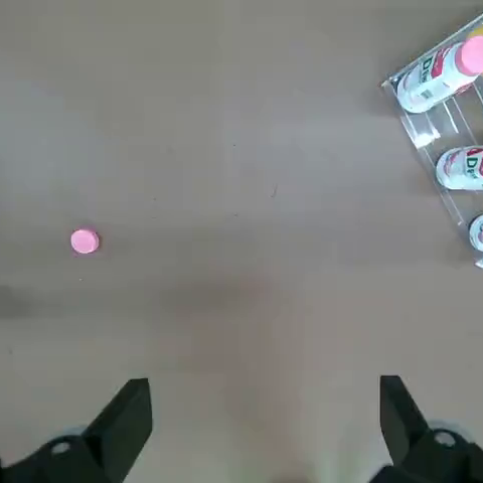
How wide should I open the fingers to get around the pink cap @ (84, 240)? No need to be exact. 5 cm.
